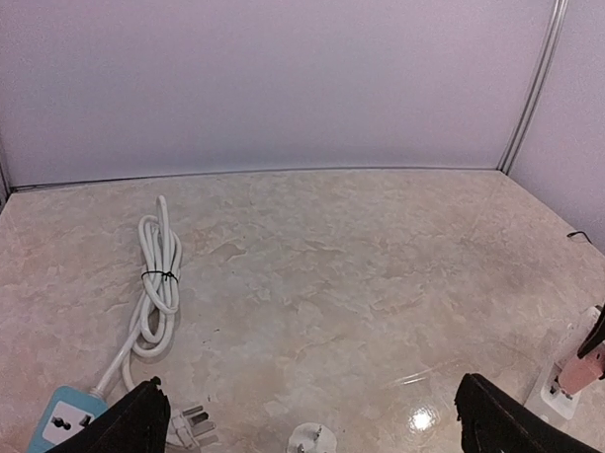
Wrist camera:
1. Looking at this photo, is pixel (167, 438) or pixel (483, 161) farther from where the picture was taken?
pixel (483, 161)
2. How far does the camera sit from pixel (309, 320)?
about 34.5 centimeters
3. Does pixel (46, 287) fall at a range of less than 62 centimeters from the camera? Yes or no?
yes
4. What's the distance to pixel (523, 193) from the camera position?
about 75.4 centimeters
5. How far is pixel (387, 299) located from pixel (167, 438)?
about 27.4 centimeters
